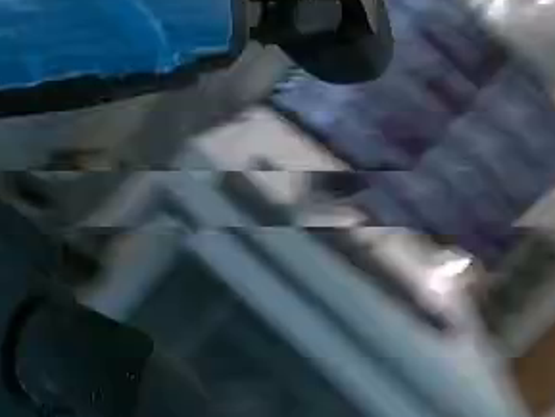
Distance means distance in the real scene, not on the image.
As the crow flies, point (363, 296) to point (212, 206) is 10.2 in.
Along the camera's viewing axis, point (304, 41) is 5.2 in out.
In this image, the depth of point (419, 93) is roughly 44.0 in.
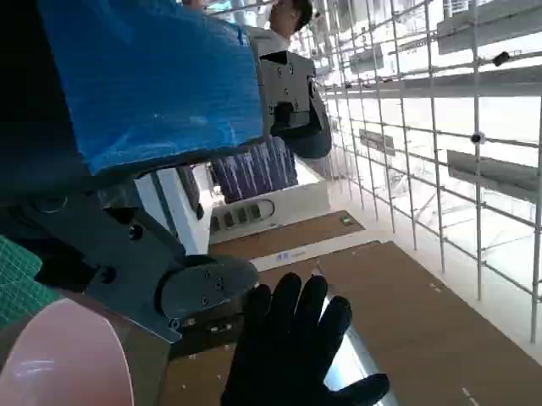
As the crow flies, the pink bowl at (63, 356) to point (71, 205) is 12.1 in.
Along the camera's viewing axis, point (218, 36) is 2.4 in out.
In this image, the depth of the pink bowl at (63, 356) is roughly 11.6 in.
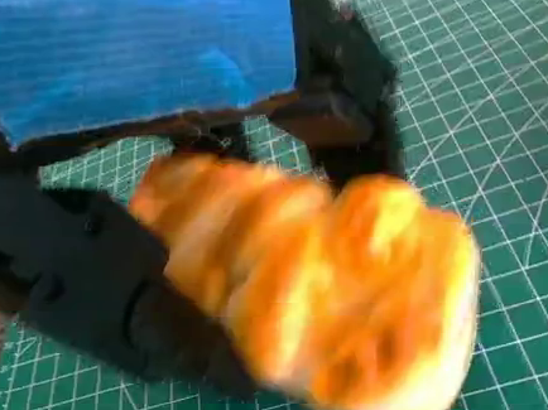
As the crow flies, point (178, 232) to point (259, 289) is 0.7 in.
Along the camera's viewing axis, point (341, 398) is 2.4 in out.
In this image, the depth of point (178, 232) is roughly 3.0 in.
